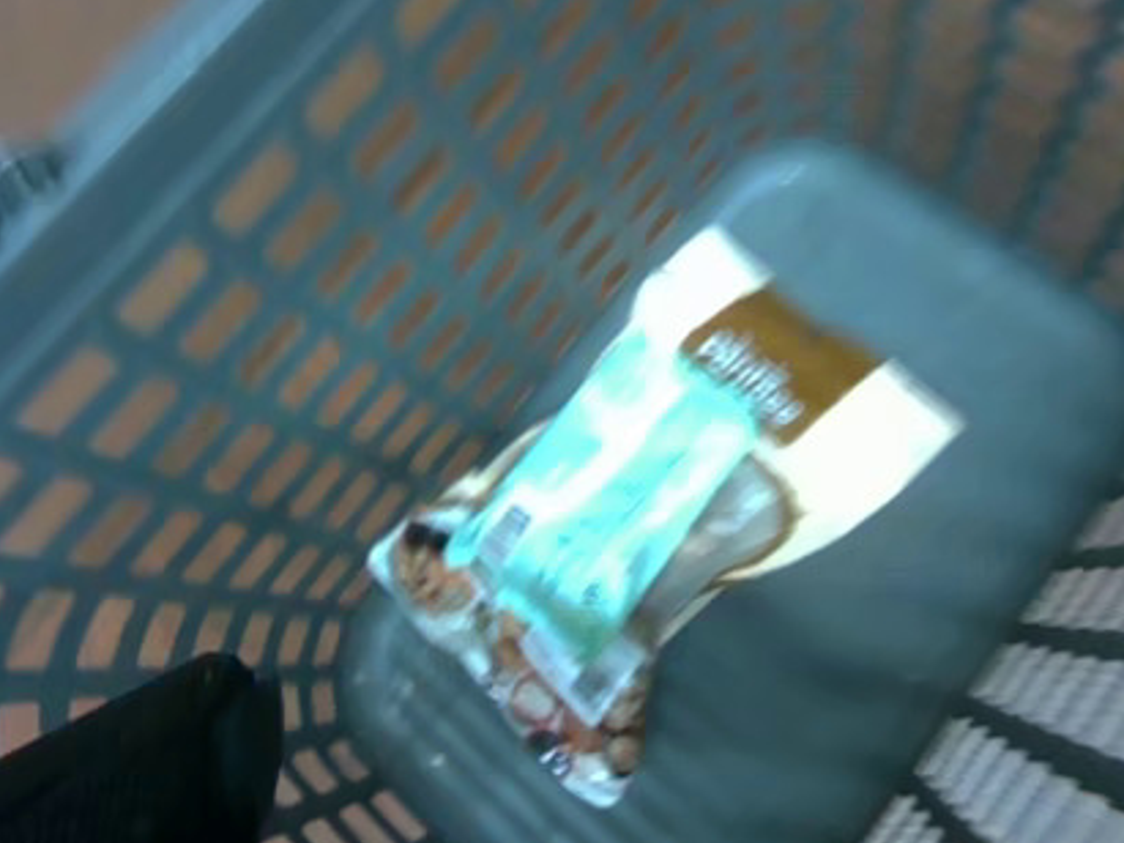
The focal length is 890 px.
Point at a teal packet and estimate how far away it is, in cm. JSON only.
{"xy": [570, 540], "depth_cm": 35.1}
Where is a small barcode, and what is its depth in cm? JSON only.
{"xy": [510, 529], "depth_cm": 35.7}
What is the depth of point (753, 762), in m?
0.37
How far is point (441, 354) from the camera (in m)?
0.35
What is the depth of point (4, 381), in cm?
22.0
